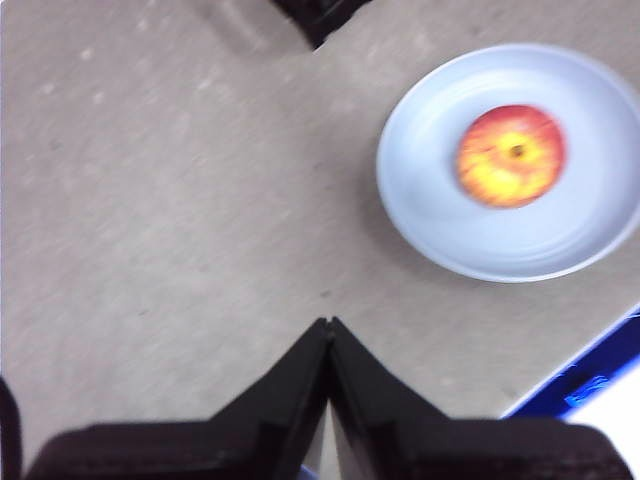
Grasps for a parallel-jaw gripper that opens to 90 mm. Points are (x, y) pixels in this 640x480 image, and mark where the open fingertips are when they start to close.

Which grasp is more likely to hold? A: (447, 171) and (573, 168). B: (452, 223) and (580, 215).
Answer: A

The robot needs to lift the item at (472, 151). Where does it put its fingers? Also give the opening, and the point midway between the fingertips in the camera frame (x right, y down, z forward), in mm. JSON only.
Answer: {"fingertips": [[449, 155], [572, 172]], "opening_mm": 90, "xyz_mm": [140, -60, 353]}

